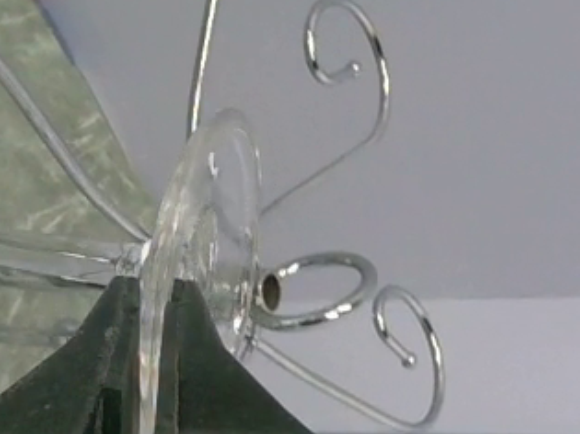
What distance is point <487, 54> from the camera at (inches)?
19.9 inches
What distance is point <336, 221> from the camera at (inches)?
25.2 inches
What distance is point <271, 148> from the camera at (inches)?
24.4 inches
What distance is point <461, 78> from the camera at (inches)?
20.6 inches
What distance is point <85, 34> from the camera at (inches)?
24.1 inches
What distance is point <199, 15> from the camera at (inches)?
22.2 inches
